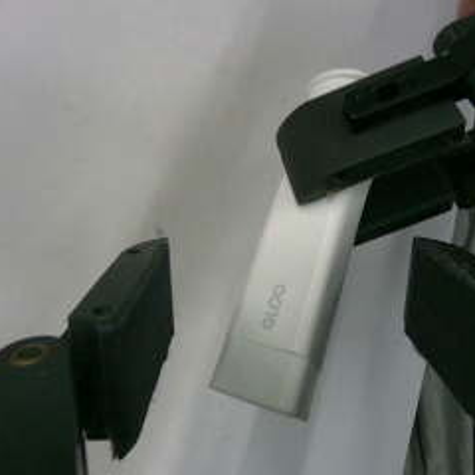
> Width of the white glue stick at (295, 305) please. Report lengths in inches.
0.8 inches
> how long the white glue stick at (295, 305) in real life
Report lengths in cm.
4.6 centimeters
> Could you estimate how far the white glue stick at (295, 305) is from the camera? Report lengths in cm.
9.2 centimeters
